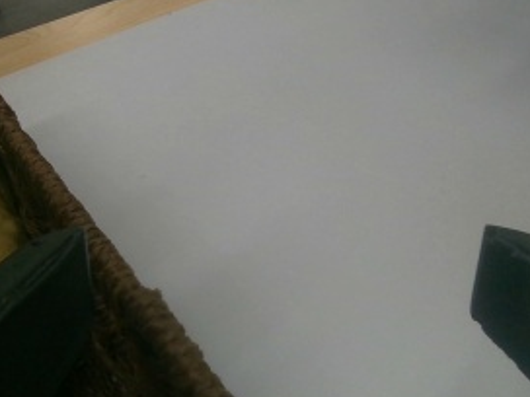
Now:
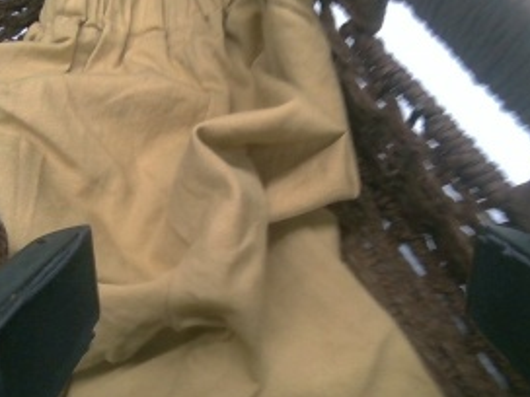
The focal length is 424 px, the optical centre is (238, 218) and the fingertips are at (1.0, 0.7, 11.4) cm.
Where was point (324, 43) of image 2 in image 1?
[6, 229]
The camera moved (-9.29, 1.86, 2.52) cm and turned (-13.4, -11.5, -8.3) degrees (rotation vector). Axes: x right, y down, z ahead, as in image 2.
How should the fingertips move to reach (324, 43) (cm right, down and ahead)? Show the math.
Same point in image 1: (6, 229)
Lens distortion: small
Without the rotation = (6, 229) rotated by (13.4, 11.5, 8.3) degrees = (110, 106)
Disparity in x = 110 − 324 = -214 px
Pixels from centre = 110 − 238 = -128 px
Depth = (focal length × move right − pixels from centre × move ahead) / disparity = (424 × (-9.29) − (-128) × 2.52) / (-214) = (-3938.96 − (-322.56)) / (-214) = -3616.4 / (-214) = 16.9 cm
Right of the camera = (x − centre x) × depth / focal length = (324 − 238) × 16.9 / 424 = 3.4 cm
Down from the camera = (y − centre y) × depth / focal length = (43 − 218) × 16.9 / 424 = -7.0 cm
Offset = (right, down, depth) − fingertips = (3.4, -7.0, 16.9) − (1.0, 0.7, 11.4) = (2.4, -7.7, 5.5) cm
Is that point where the fingertips would close? no
